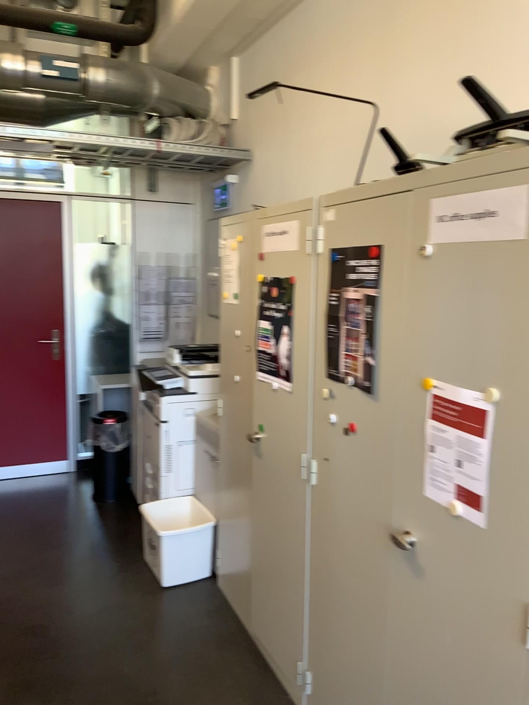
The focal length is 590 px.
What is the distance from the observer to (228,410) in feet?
8.89

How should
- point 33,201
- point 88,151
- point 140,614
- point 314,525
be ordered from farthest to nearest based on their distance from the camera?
point 33,201, point 88,151, point 140,614, point 314,525

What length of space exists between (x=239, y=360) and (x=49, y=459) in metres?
2.80

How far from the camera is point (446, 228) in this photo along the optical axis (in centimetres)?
132

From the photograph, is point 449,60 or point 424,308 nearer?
point 424,308

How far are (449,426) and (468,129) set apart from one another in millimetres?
713

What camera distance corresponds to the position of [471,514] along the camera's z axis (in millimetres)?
1297

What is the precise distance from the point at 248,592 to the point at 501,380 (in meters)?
1.80

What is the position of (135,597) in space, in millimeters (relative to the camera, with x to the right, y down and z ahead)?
(-639, 1258, 2922)

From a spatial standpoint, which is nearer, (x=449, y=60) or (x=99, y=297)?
(x=449, y=60)

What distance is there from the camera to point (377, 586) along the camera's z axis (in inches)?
65.1

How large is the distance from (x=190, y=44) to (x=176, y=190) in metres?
1.28

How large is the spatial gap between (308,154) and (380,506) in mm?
1952

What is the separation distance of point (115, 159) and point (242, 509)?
2472 mm

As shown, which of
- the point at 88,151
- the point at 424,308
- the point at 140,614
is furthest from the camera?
the point at 88,151

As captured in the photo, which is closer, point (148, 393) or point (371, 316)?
point (371, 316)

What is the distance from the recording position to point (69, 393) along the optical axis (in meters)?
4.72

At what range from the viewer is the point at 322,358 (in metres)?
1.90

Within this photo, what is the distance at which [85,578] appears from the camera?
309 cm

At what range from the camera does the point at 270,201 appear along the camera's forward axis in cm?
344

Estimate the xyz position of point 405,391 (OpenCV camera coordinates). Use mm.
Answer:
(364, 119, 1509)

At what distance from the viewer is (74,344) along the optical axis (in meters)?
4.70

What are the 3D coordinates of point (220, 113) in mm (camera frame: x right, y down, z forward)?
(-301, -1624, 4113)
